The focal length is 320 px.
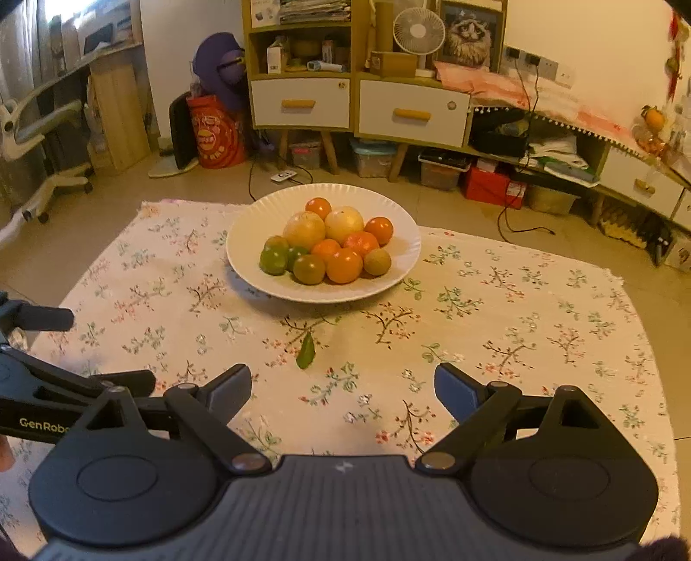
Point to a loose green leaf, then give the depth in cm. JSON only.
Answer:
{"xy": [307, 352], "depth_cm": 28.4}

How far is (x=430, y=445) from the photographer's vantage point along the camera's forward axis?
221mm

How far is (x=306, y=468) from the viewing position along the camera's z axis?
0.055 meters

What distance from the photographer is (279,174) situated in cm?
116.4

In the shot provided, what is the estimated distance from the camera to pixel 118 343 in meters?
0.281

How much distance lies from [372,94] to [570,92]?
826 mm

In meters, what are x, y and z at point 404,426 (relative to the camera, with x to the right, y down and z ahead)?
(0.048, 0.103, 0.232)

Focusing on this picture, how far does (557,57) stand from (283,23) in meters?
1.033

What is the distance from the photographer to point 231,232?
338 millimetres

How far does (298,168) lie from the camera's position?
122.0 centimetres

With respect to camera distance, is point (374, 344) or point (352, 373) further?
point (374, 344)

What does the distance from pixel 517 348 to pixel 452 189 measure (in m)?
0.975

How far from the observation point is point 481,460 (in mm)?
54

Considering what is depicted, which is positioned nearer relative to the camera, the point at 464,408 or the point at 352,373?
the point at 464,408

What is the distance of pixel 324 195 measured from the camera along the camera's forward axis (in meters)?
0.403

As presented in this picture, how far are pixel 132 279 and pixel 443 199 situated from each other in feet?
3.349

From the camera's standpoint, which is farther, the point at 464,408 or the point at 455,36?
the point at 455,36

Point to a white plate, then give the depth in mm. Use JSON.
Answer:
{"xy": [406, 246], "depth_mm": 338}

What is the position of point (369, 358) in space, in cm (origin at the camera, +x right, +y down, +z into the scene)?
(2.3, 5.6, 27.5)
